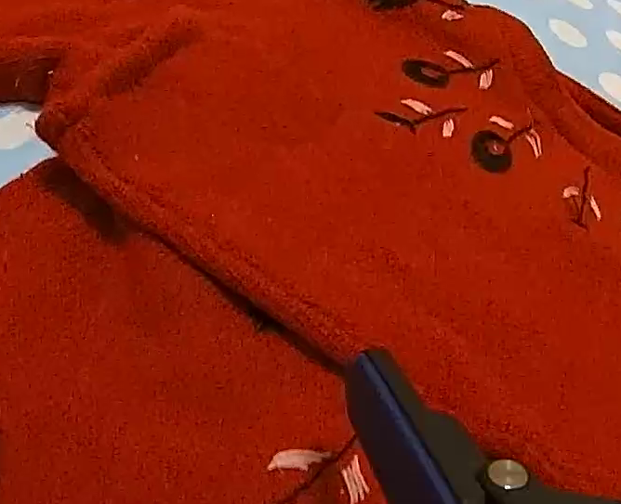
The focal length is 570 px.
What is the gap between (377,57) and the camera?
0.254 meters

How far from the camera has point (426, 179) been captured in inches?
8.46

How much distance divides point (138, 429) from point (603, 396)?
149mm

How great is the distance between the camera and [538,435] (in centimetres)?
16.0

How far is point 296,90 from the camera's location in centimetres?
21.3

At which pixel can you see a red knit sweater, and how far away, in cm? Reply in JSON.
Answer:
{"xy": [344, 214], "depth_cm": 18.7}

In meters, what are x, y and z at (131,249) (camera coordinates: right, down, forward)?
(-0.051, -0.001, 0.159)

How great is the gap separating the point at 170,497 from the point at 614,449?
5.50 inches

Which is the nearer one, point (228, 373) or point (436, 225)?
point (228, 373)

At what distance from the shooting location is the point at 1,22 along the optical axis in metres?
0.206

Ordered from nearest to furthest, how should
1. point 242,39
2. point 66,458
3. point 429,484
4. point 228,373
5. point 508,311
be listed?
point 429,484
point 66,458
point 228,373
point 508,311
point 242,39

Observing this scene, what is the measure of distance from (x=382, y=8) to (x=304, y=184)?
0.138 metres

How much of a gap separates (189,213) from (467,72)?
171 millimetres

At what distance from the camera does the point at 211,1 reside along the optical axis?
243 millimetres

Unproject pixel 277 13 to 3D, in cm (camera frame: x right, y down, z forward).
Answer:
(-1.1, -10.8, 24.6)

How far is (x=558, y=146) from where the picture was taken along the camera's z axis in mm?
256

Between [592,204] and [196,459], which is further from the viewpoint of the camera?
[592,204]

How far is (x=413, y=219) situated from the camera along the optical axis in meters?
0.199
